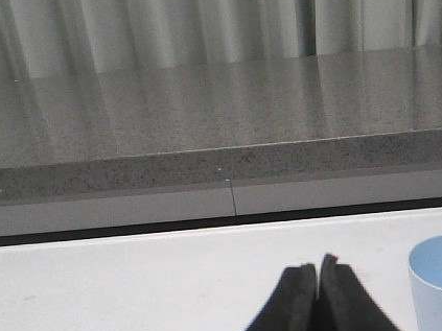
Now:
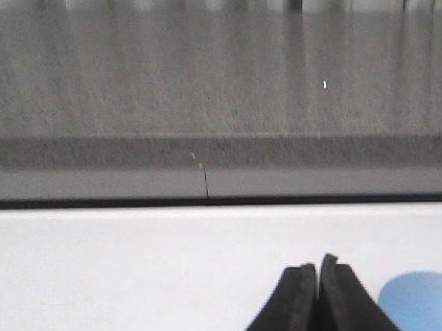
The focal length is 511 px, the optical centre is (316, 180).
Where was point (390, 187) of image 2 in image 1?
[415, 189]
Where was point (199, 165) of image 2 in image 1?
[226, 181]
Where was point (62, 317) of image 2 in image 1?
[97, 324]
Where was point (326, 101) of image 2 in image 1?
[344, 114]
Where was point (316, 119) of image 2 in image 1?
[335, 128]
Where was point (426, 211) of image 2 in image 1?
out of view
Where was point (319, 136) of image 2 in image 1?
[339, 140]
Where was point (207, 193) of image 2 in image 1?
[236, 211]
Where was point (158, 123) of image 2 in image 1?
[184, 143]
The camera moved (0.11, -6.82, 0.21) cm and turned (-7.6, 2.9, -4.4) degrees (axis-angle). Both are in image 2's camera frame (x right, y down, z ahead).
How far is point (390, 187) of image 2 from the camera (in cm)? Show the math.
Same point in image 1: (415, 189)
Lens distortion: small
With the camera's turn undone = (415, 189) rotated by (7.6, -2.9, 4.4) degrees = (390, 128)
Parallax in y = 128 − 187 = -59 px
Pixels from centre = 128 − 180 = -52 px
Depth = (focal length × move down − pixels from centre × move ahead) ÷ parallax = (511 × (-6.82) − (-52) × 0.21) ÷ (-59) = (-3485.02 − (-10.92)) ÷ (-59) = -3474.1 ÷ (-59) = 58.9 cm
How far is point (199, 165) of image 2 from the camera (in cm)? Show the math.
Same point in image 1: (226, 181)
Lens distortion: small
With the camera's turn undone = (226, 181) rotated by (7.6, -2.9, 4.4) degrees = (201, 104)
Parallax in y = 104 − 165 = -61 px
Pixels from centre = 104 − 180 = -76 px
Depth = (focal length × move down − pixels from centre × move ahead) ÷ parallax = (511 × (-6.82) − (-76) × 0.21) ÷ (-61) = (-3485.02 − (-15.96)) ÷ (-61) = -3469.06 ÷ (-61) = 56.9 cm
